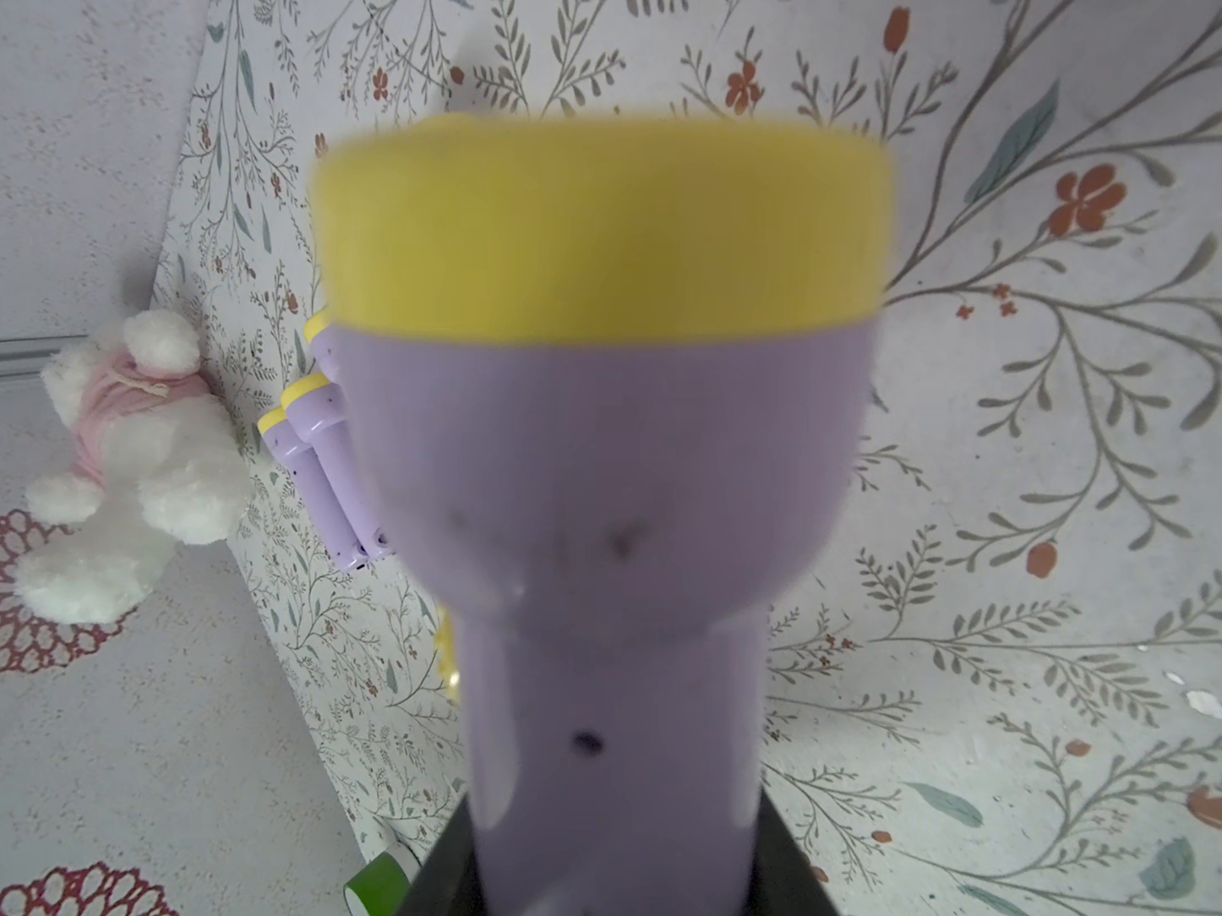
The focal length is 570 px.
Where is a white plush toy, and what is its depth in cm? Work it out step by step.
Position in the image: (157, 487)
Edges: (122, 615), (160, 310)
Apparent size = √((160 - 122)² + (615 - 310)²) = 307 px
Physical size ≈ 25.1 cm
Distance from the camera = focal length · physical size / apparent size = 570 · 25.1 / 307 = 46.6 cm
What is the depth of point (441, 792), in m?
0.501
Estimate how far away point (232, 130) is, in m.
0.413
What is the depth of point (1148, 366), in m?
0.149
